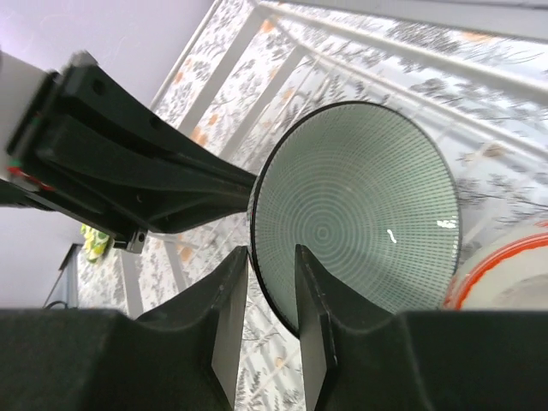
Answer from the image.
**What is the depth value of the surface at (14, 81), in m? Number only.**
0.151

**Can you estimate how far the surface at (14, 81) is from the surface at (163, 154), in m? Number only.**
0.072

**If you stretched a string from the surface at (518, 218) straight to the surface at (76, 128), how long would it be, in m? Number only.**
0.242

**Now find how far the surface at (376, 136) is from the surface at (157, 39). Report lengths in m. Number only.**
0.700

